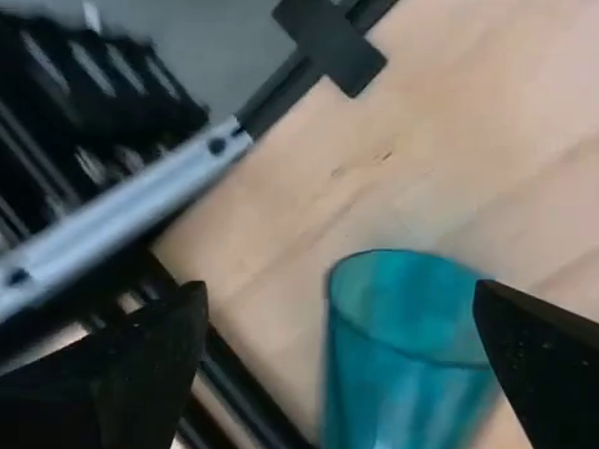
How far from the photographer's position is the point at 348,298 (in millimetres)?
227

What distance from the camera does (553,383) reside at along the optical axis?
7.7cm

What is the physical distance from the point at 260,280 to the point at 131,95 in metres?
0.22

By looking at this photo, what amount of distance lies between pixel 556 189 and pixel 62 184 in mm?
296

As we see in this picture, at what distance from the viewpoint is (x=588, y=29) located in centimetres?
17.7

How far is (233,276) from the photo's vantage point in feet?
0.92

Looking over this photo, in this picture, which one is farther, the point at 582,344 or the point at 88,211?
the point at 88,211

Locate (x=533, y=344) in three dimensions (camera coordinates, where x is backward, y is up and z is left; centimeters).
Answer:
(-8.2, -2.4, -4.7)

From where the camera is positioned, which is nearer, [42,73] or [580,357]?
[580,357]

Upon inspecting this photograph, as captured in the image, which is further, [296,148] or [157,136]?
[157,136]

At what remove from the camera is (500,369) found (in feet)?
0.31

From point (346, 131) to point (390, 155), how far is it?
27mm

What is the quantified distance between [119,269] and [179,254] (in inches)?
1.55

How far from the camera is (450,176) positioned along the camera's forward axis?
21.4cm

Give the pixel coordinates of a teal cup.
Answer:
(405, 344)

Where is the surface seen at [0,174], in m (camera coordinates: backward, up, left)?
(-0.303, 0.036, 0.216)

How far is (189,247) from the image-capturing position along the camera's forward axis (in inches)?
11.27

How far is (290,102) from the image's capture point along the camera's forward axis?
0.23 meters
